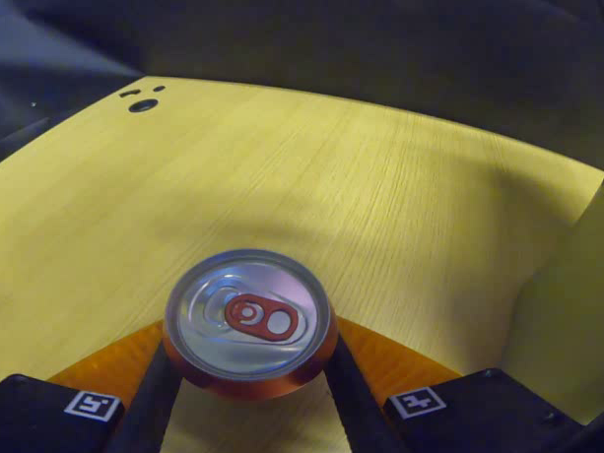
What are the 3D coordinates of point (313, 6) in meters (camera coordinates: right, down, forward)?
(0.028, -0.302, 0.301)

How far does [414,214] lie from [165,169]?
273 millimetres

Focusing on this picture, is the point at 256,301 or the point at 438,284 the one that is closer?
the point at 256,301

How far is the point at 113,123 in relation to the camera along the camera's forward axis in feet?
1.371

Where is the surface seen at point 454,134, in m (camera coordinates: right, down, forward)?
(0.215, -0.133, 0.384)

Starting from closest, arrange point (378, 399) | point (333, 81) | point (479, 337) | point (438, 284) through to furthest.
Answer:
point (378, 399) → point (479, 337) → point (438, 284) → point (333, 81)

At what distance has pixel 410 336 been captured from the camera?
0.202 m

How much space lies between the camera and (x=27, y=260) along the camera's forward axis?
227 millimetres

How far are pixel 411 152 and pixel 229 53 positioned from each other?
329mm

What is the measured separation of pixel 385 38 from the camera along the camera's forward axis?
12.45 inches

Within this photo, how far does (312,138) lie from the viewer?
0.371 metres

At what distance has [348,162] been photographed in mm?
336

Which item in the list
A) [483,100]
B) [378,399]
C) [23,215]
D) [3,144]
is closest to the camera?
[378,399]

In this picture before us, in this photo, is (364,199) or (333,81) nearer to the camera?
(364,199)

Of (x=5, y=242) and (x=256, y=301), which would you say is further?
(x=5, y=242)

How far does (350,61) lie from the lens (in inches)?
14.57

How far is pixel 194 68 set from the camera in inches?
18.78

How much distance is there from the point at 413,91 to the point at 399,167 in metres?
0.151

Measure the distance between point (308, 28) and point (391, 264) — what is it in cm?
34.0

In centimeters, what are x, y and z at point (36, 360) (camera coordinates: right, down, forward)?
(-19.7, 13.3, 16.2)

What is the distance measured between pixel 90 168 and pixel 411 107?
1.491 ft

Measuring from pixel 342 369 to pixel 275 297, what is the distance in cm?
3.9

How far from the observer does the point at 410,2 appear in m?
0.255
